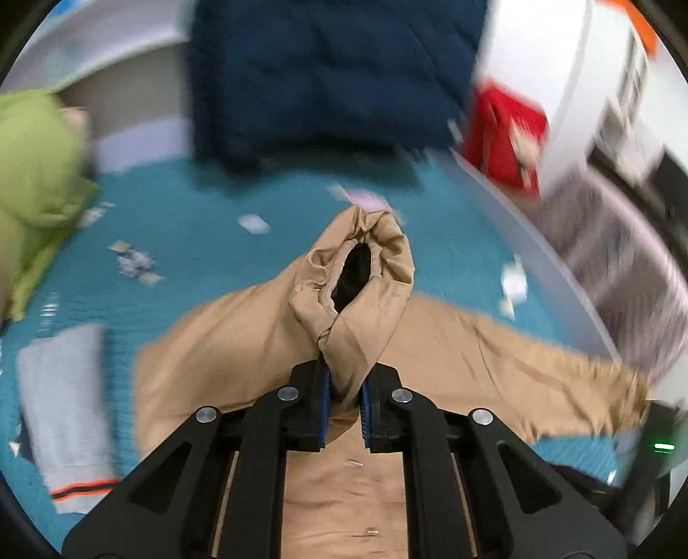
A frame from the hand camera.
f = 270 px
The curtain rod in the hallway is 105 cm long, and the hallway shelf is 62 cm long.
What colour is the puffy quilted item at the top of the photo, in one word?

Blue

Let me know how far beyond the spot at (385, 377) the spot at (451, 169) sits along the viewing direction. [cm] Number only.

58.4

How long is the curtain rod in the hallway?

105 cm

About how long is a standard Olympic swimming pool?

A standard Olympic swimming pool is about 50 metres long.

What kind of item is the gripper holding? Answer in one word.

Garment

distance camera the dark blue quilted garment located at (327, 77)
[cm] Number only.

37.9

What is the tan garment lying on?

The tan garment is lying on a teal bed cover.

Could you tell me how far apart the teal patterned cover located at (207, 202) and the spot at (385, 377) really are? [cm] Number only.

58.6

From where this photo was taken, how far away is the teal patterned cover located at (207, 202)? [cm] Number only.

52.9

